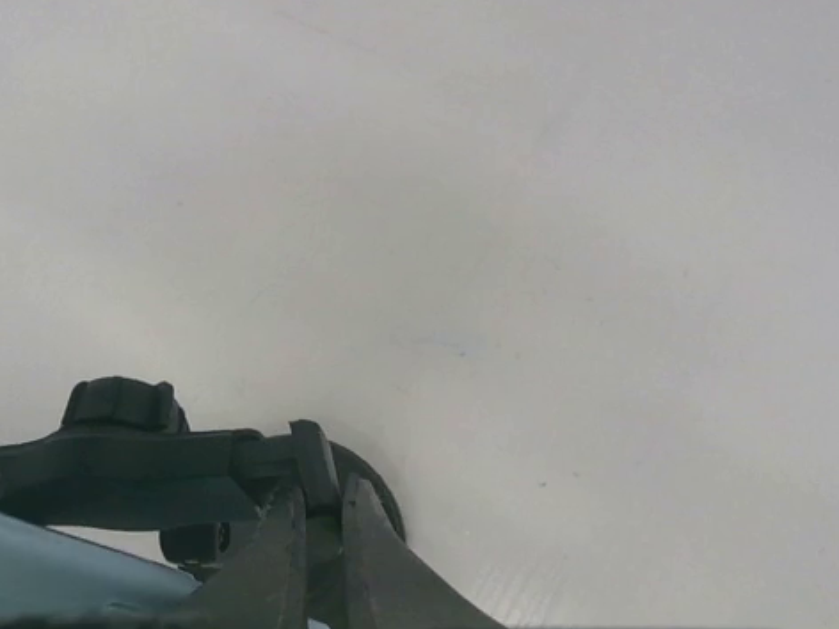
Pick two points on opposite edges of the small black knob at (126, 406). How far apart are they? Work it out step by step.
Actual span ≈ 1.1 cm
Opposite edges: (125, 427), (128, 379)
Span in pixels = √((128 - 125)² + (427 - 379)²) = 48 px
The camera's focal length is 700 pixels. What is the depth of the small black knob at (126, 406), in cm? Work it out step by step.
Depth = focal length × actual span / span in pixels = 700 × 1.1 / 48 = 16.0 cm
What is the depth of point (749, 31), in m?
0.388
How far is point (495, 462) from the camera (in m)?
0.342
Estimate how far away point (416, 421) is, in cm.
35.1
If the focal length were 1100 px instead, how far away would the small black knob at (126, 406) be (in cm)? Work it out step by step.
Depth = focal length × actual span / span in pixels = 1100 × 1.1 / 48 = 25.2 cm
